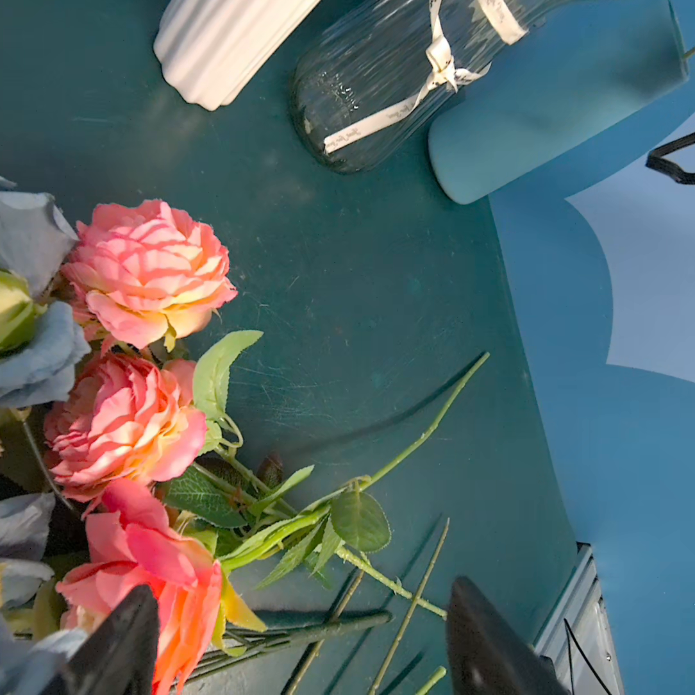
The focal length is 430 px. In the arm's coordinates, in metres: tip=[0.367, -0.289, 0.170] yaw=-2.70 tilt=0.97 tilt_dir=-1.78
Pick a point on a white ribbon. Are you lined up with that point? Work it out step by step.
White ribbon: pixel (440, 55)
Going straight down, the gripper lands at: (154, 542)
Offset right in the image ≈ 0.133 m
Offset up in the image ≈ 0.247 m
Image right, in the arm's axes = (cos(yaw), sin(yaw)) = (cos(-2.70), sin(-2.70)) = (-0.904, -0.427)
Image up, in the arm's axes = (-sin(yaw), cos(yaw)) = (0.427, -0.904)
Move = offset right · image right + offset up · image up = 0.133 · (-0.904, -0.427) + 0.247 · (0.427, -0.904) = (-0.015, -0.280) m
Goal = tip + move = (0.367, -0.289) + (-0.015, -0.280) = (0.352, -0.569) m
Length of the move = √((-0.015)² + (-0.280)²) = 0.280 m
Lined up (within 0.02 m)? 0.280 ≥ 0.02, so no
